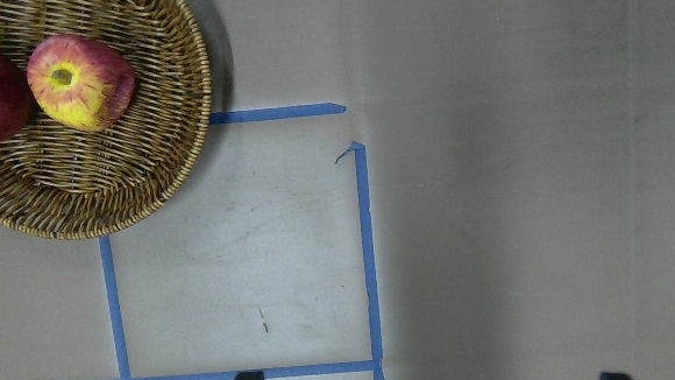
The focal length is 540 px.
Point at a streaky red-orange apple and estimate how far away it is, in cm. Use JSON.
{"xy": [82, 81], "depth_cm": 40.1}
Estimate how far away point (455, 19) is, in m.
0.451
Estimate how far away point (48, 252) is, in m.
0.484
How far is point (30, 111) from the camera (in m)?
0.456
